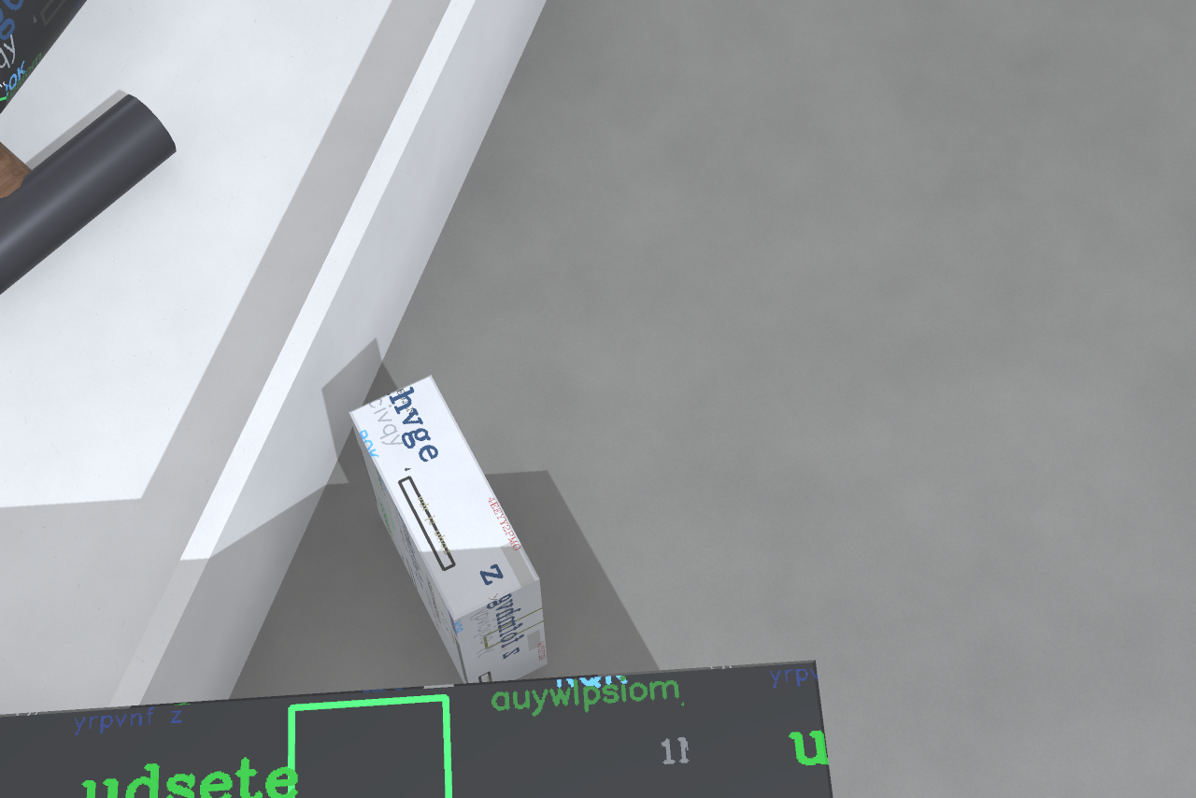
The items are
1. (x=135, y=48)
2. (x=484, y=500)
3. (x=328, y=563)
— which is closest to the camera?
(x=484, y=500)

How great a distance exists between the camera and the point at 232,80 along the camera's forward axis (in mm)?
660

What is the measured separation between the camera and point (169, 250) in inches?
24.70

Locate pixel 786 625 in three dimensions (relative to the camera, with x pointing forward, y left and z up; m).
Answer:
(0.568, -0.062, -0.074)

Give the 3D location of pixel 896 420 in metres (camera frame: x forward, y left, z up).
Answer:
(0.601, -0.104, -0.007)

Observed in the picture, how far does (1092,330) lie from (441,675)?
26.0cm

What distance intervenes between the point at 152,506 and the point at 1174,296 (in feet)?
1.20

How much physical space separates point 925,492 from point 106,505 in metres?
0.28

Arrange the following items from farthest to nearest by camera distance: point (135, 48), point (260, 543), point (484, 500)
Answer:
point (135, 48) > point (260, 543) > point (484, 500)

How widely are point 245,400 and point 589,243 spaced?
136mm

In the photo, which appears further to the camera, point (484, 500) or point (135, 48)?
point (135, 48)

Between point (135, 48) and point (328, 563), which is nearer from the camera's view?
point (328, 563)

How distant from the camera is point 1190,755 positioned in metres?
0.55

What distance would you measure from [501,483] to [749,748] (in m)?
0.23

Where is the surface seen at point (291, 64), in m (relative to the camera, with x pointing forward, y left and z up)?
(0.664, 0.118, 0.128)

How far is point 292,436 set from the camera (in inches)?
21.24

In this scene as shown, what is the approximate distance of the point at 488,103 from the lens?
2.111ft

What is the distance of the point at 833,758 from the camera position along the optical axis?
54.9 cm

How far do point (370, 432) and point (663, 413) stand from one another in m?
0.13

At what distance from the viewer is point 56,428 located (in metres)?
0.60

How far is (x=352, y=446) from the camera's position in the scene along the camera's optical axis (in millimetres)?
597

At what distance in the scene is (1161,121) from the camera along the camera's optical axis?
25.80 inches

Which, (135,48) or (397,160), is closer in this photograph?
(397,160)
